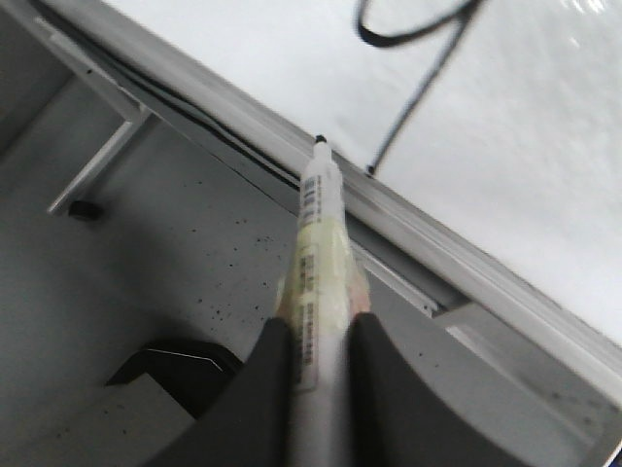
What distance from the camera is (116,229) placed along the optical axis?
1132 mm

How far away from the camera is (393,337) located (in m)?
1.006

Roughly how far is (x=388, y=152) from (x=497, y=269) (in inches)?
2.51

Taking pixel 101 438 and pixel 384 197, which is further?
pixel 101 438

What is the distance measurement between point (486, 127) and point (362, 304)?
3.26 inches

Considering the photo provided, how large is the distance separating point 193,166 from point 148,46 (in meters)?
0.942

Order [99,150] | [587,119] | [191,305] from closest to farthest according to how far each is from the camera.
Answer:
[587,119] < [191,305] < [99,150]

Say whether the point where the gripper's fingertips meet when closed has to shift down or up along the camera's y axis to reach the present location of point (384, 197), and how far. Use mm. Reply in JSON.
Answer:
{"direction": "up", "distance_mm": 43}

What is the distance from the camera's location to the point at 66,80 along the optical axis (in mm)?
1220

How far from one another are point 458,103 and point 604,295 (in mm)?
86

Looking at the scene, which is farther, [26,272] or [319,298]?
[26,272]

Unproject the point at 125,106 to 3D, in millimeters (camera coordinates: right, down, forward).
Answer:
(-410, -253, 1039)

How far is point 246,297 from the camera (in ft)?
3.479

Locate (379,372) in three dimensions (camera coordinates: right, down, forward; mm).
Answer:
(12, 27, 85)

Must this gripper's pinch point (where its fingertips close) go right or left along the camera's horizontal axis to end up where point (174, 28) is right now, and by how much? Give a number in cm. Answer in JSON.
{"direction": "left", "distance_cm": 6.5}

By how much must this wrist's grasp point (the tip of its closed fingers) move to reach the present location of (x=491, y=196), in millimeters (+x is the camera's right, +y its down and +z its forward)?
(65, -42, 60)

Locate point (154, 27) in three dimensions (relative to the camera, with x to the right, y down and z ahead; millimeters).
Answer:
(-76, -93, 228)

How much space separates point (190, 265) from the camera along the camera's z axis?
1093mm

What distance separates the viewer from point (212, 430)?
70mm

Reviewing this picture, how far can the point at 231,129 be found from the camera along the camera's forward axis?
0.752 ft

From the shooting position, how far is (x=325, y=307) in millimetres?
111

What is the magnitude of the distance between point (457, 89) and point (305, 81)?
63mm

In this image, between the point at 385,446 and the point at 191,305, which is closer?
the point at 385,446

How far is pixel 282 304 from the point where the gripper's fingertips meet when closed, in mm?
15

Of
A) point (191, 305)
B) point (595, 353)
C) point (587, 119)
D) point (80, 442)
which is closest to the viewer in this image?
point (587, 119)

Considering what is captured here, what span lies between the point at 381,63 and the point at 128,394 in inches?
29.27

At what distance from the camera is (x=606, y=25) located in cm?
13.4
